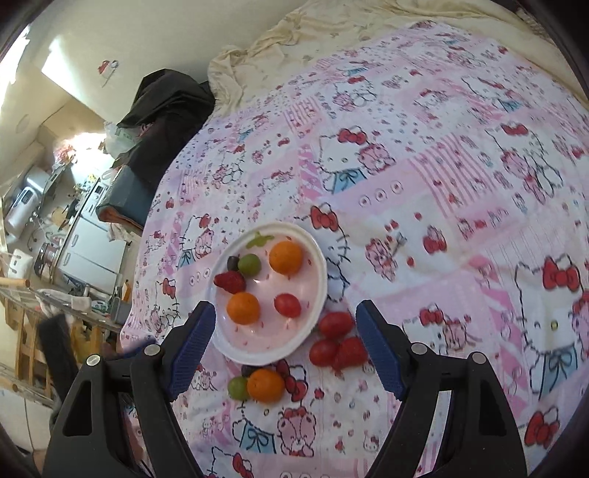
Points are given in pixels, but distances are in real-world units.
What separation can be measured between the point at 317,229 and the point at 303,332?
0.431ft

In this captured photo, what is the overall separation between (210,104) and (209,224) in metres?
0.934

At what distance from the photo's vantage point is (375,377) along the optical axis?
178 millimetres

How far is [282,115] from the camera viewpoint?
48.4 centimetres

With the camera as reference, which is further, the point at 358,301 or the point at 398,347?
the point at 358,301

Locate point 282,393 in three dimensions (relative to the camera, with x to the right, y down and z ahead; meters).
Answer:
(-0.003, 0.170, 0.218)

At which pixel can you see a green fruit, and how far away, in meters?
(238, 388), 0.236 meters

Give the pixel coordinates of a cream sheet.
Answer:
(331, 33)

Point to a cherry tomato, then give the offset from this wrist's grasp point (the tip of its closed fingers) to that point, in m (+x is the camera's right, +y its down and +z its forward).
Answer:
[287,305], offset (0.002, 0.034, 0.129)

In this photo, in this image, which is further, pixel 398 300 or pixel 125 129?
pixel 125 129

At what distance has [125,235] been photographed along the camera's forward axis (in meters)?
0.811

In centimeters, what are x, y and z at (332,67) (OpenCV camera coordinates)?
(13.5, -51.1, 49.6)

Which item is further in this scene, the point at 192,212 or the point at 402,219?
the point at 192,212

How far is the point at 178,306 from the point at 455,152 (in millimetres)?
500

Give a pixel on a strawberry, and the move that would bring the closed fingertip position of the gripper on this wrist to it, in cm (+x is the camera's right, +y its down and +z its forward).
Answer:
(230, 282), offset (-7.9, 1.7, 18.5)

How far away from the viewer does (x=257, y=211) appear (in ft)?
1.213

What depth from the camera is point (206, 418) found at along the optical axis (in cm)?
23.5

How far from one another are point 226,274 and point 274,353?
13.6 cm

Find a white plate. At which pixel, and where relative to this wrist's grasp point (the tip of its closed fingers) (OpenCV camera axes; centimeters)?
(316, 265), offset (3.6, -1.2, 13.8)

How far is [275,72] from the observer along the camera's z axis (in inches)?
30.38

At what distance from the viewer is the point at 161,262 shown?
44.0 centimetres

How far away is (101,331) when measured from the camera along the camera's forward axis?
148.0 centimetres
